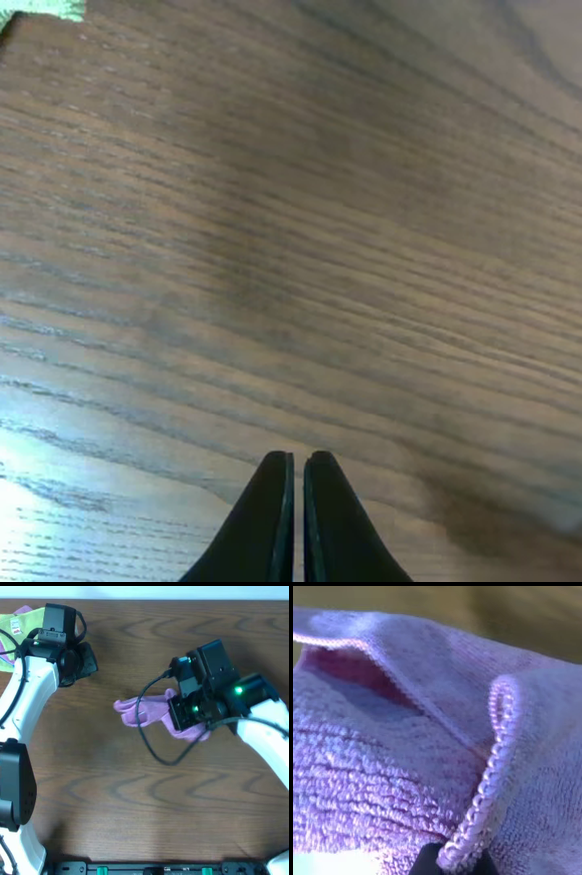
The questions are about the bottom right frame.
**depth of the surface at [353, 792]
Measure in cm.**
9.7

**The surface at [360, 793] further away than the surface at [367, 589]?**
nope

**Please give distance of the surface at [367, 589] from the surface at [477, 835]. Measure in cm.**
27.7

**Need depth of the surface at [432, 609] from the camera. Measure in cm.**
27.8

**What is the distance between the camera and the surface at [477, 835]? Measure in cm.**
7.7

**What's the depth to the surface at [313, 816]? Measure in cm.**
9.8

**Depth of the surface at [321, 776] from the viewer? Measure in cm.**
9.8

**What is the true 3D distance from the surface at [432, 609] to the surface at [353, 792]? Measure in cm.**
21.9

